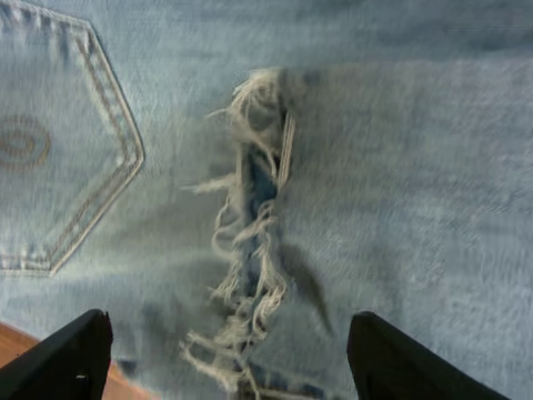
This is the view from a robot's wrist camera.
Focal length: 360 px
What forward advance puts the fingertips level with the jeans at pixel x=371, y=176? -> 60 mm
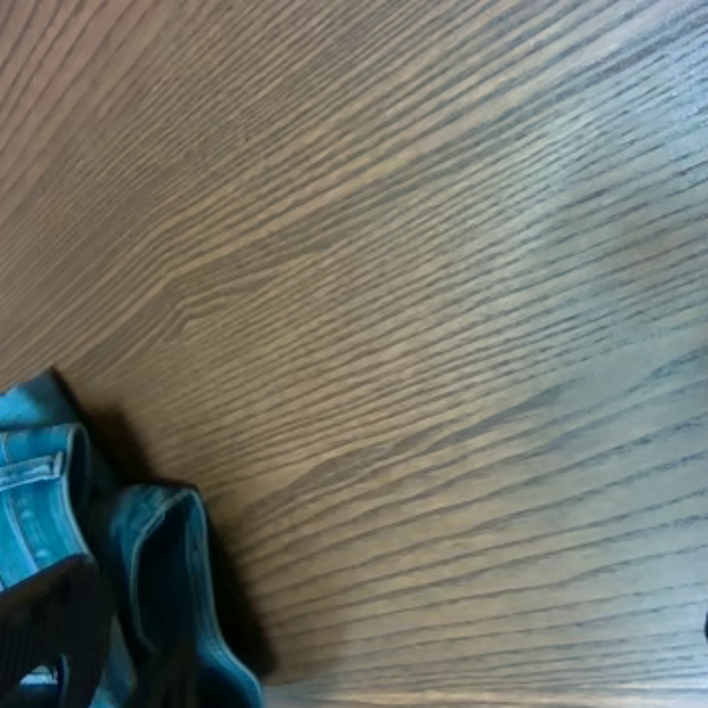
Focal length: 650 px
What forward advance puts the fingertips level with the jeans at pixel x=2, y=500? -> 187 mm
